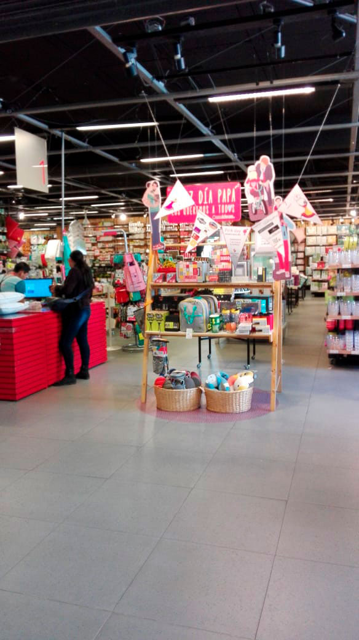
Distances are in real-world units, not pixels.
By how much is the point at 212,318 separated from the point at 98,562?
2.86 m

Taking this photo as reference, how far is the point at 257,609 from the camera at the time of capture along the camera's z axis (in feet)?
6.68

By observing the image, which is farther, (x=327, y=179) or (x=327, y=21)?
(x=327, y=179)

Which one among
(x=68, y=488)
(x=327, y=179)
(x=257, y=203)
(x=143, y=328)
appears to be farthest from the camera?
(x=327, y=179)

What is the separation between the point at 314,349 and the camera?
27.3 feet

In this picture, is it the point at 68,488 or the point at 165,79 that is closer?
the point at 68,488

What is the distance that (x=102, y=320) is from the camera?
721cm

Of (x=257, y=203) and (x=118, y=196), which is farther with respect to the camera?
(x=118, y=196)

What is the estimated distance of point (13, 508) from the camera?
2.95 meters

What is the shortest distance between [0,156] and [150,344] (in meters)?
7.78

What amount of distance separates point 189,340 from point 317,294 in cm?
1471

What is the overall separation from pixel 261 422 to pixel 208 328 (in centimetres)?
104

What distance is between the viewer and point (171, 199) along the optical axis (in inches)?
202

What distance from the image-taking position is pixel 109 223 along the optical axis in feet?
79.1

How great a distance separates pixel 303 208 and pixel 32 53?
4996 millimetres

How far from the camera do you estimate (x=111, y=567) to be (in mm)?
2338

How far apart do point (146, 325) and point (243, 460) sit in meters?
2.00

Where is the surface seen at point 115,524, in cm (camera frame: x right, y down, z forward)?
(-35, 110, 273)

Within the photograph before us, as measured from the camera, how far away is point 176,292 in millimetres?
7309

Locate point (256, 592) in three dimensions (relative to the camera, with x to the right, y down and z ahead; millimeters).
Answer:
(326, 1151, 2143)

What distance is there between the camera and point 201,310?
488cm

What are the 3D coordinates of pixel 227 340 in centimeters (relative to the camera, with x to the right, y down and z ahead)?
(88, 37, 939)

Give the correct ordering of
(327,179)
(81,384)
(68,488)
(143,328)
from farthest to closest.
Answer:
(327,179)
(143,328)
(81,384)
(68,488)
